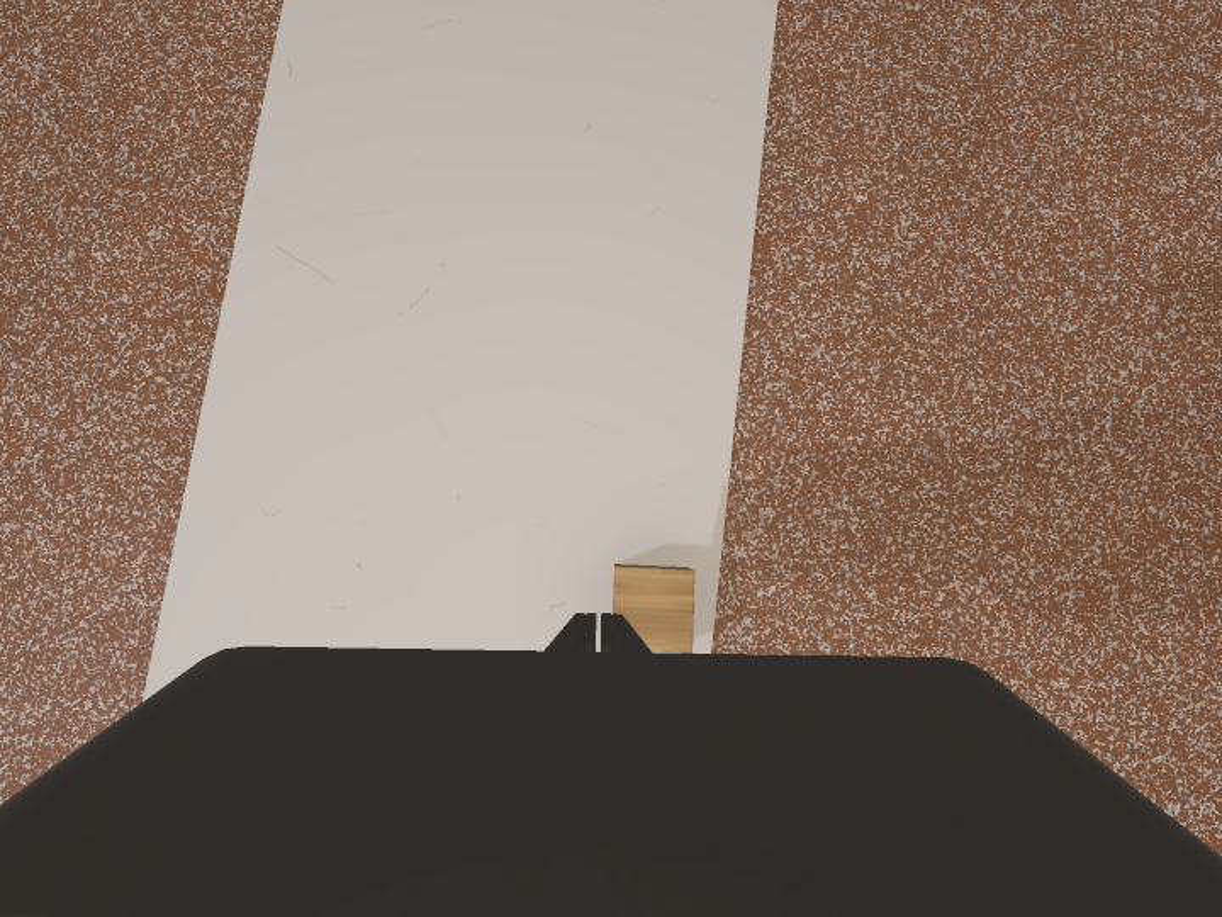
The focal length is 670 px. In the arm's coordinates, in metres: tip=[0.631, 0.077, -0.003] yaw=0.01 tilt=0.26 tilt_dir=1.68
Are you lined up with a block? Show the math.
Block: pixel (657, 605)
Spot straight below the gripper: (605, 602)
Offset right in the image: about 0.017 m
Offset up in the image: about 0.002 m
Image right, in the arm's axes = (cos(yaw), sin(yaw)) = (cos(0.01), sin(0.01)) = (1.000, 0.010)
Image up, in the arm's axes = (-sin(yaw), cos(yaw)) = (-0.010, 1.000)
Move = offset right * image right + offset up * image up = 0.017 * (1.000, 0.010) + 0.002 * (-0.010, 1.000) = (0.017, 0.002) m
New position = tip + move = (0.631, 0.077) + (0.017, 0.002) = (0.648, 0.079) m
Distance to move = sqrt(0.017^2 + 0.002^2) = 0.017 m
Lined up (within 0.02 m)? 0.017 < 0.02, so yes
